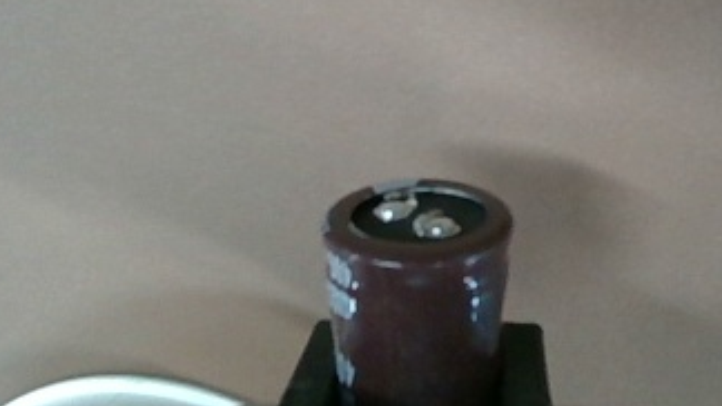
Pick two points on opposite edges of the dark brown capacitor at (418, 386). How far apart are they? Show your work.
Physical size ≈ 2.4 cm
Edges: (338, 383), (494, 390)
Apparent size = √((494 − 338)² + (390 − 383)²) = 156 px
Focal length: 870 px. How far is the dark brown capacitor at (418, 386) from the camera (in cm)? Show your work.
Distance = focal length × physical size / apparent size = 870 × 2.4 / 156 = 13.4 cm
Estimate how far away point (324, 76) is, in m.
0.182
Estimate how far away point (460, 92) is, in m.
0.176
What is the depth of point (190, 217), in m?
0.199
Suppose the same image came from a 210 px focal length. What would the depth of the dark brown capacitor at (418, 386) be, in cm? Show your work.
Distance = focal length × physical size / apparent size = 210 × 2.4 / 156 = 3.2 cm
